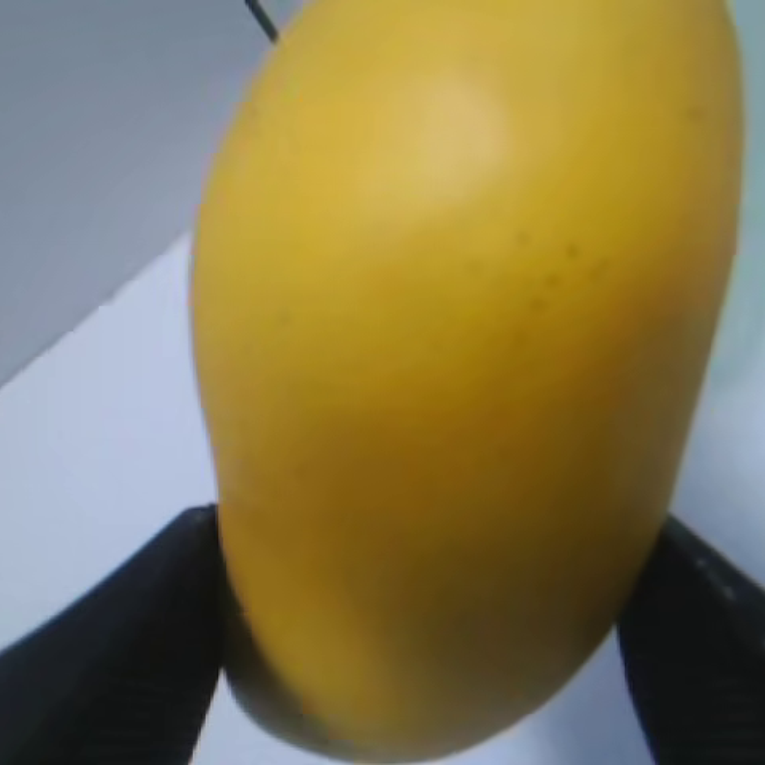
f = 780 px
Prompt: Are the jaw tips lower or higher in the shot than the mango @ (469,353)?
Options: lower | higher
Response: lower

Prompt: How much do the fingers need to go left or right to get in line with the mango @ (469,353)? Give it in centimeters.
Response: right: 0.3 cm

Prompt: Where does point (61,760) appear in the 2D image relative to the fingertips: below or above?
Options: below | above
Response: below

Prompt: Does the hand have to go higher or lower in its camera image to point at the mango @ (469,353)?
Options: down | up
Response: up

